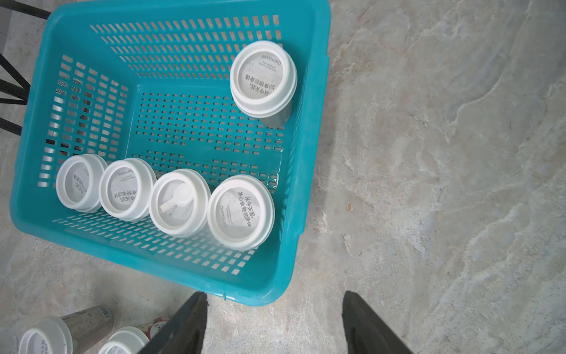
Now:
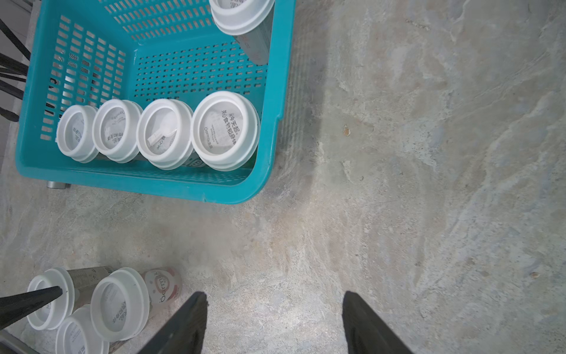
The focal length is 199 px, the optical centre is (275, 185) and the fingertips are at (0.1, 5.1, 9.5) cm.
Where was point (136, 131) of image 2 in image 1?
[149, 198]
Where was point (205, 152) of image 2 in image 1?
[220, 234]
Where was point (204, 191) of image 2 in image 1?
[224, 288]
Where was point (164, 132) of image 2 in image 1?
[177, 201]
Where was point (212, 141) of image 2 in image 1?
[228, 221]
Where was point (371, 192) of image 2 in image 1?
[368, 267]
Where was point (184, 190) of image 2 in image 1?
[201, 281]
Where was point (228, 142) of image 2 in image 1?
[242, 223]
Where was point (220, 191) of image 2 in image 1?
[242, 291]
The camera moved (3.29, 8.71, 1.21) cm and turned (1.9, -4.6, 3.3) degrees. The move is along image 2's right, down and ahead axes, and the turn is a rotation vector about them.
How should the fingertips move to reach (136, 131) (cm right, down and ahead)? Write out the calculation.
Same point in image 1: (149, 198)
Lens distortion: small
Corrected for the turn = (149, 198) rotated by (-1.9, 4.6, -3.3) degrees = (171, 210)
Parallax in y = 210 - 131 = 79 px
Pixels from centre = 210 - 185 = 25 px
Depth = (focal length * move down - pixels from centre * move ahead) / parallax = (199 * 8.71 - 25 * 1.21) / 79 = (1733.29 - 30.25) / 79 = 1703.04 / 79 = 21.6 cm
Right of the camera ≈ -15.1 cm
Down from the camera ≈ -5.5 cm
From the fingertips = (right, down, depth) - fingertips = (-15.1, -5.5, 21.6) - (0.1, 5.1, 9.5) = (-15.2, -10.6, 12.1) cm
If I closed now, would that point be between the fingertips? no
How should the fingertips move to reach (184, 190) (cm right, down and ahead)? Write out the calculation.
Same point in image 1: (201, 281)
Lens distortion: small
Corrected for the turn = (201, 281) rotated by (-1.9, 4.6, -3.3) degrees = (223, 290)
Parallax in y = 290 - 190 = 100 px
Pixels from centre = 290 - 185 = 105 px
Depth = (focal length * move down - pixels from centre * move ahead) / parallax = (199 * 8.71 - 105 * 1.21) / 100 = (1733.29 - 127.05) / 100 = 1606.24 / 100 = 16.1 cm
Right of the camera = (x - centre x) * depth / focal length = (184 - 275) * 16.1 / 199 = -7.4 cm
Down from the camera = (y - centre y) * depth / focal length = (190 - 185) * 16.1 / 199 = 0.4 cm
From the fingertips = (right, down, depth) - fingertips = (-7.4, 0.4, 16.1) - (0.1, 5.1, 9.5) = (-7.5, -4.7, 6.6) cm
If I closed now, would that point be between the fingertips? no
